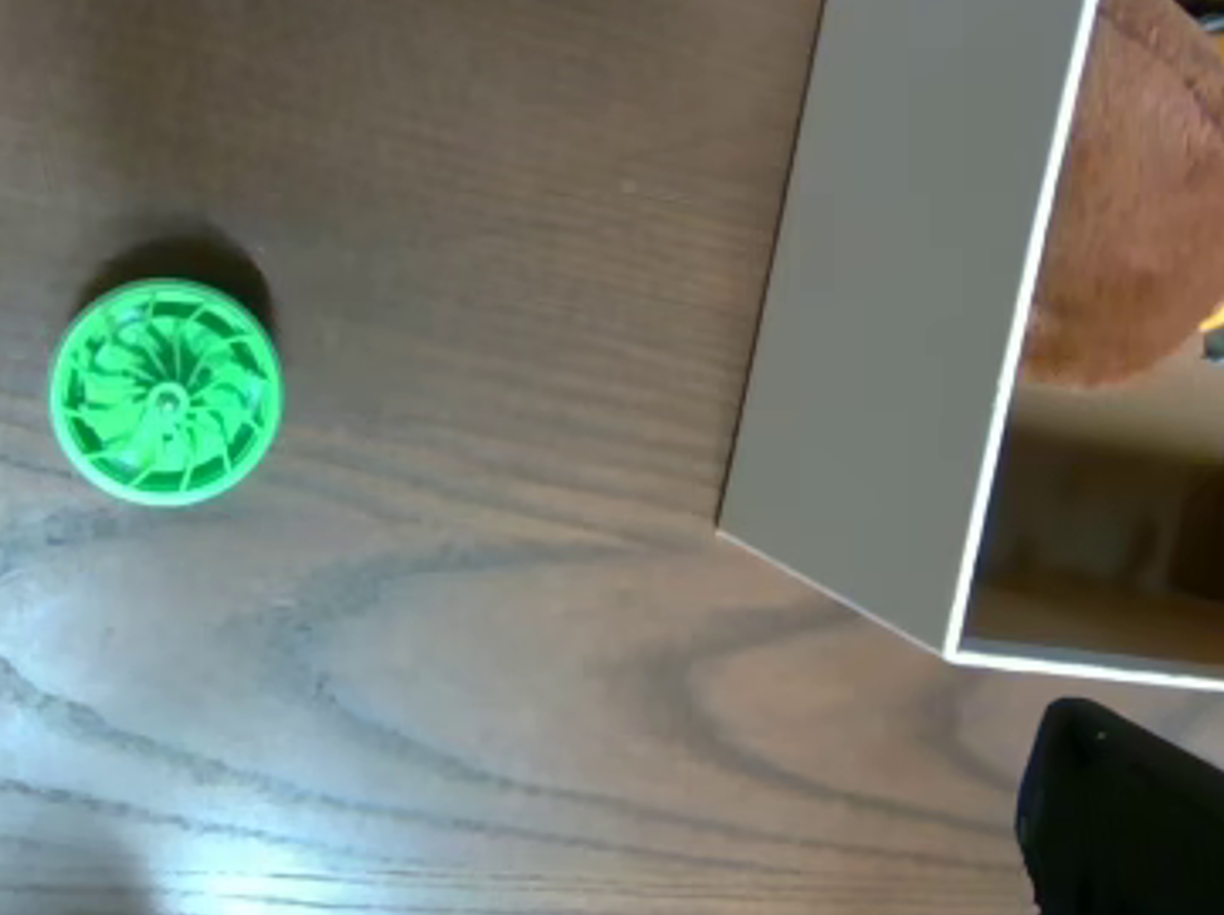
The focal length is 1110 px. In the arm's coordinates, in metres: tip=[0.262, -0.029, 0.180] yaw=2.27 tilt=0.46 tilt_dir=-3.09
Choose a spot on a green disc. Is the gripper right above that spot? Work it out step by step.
Green disc: pixel (161, 398)
Where the gripper would land: (268, 450)
Error right in the picture ≈ -0.025 m
Error up in the picture ≈ 0.013 m
Picture right, in the arm's axes = (cos(yaw), sin(yaw)) = (cos(2.27), sin(2.27)) = (-0.644, 0.765)
Picture up, in the arm's axes = (-sin(yaw), cos(yaw)) = (-0.765, -0.644)
Move = error right × picture right + error up × picture up = -0.025 × (-0.644, 0.765) + 0.013 × (-0.765, -0.644) = (0.006, -0.027) m
Goal = tip + move = (0.262, -0.029) + (0.006, -0.027) = (0.268, -0.056) m
Length of the move = √(0.006² + (-0.027)²) = 0.028 m
Lined up (within 0.02 m)? 0.028 ≥ 0.02, so no
